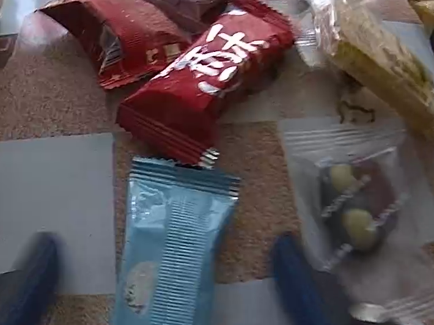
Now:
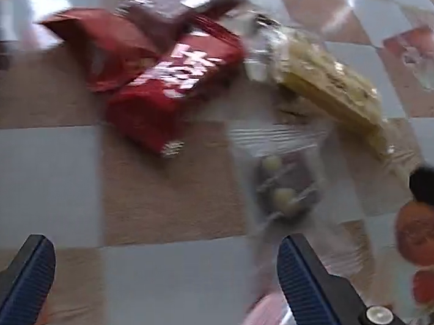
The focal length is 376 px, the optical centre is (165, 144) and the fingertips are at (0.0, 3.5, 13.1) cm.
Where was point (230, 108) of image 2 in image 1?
[281, 104]
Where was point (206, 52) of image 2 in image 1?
[246, 34]
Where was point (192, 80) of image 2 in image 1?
[230, 69]
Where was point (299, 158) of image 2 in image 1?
[375, 168]
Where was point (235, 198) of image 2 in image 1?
[291, 225]
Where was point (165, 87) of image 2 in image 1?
[196, 79]
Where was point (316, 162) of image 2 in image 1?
[396, 172]
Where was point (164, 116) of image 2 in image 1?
[196, 117]
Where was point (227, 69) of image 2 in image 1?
[273, 54]
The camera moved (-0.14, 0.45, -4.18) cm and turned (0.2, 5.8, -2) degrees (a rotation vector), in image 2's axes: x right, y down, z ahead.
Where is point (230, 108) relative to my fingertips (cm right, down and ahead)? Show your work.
In image 1: (281, 104)
Lens distortion: too large to triangulate
Depth ≈ 19.8 cm
Right of the camera = (x - centre x) · depth / focal length = (230 - 165) · 19.8 / 376 = 3.4 cm
Down from the camera = (y - centre y) · depth / focal length = (108 - 144) · 19.8 / 376 = -1.9 cm
Offset = (right, down, depth) - fingertips = (3.4, -1.9, 19.8) - (0.0, 3.5, 13.1) = (3.4, -5.4, 6.7) cm
Between the fingers? no
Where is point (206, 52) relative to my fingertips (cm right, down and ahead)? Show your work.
In image 1: (246, 34)
Lens distortion: too large to triangulate
Depth ≈ 19.3 cm
Right of the camera = (x - centre x) · depth / focal length = (206 - 165) · 19.3 / 376 = 2.1 cm
Down from the camera = (y - centre y) · depth / focal length = (52 - 144) · 19.3 / 376 = -4.7 cm
Offset = (right, down, depth) - fingertips = (2.1, -4.7, 19.3) - (0.0, 3.5, 13.1) = (2.1, -8.2, 6.2) cm
Between the fingers? no
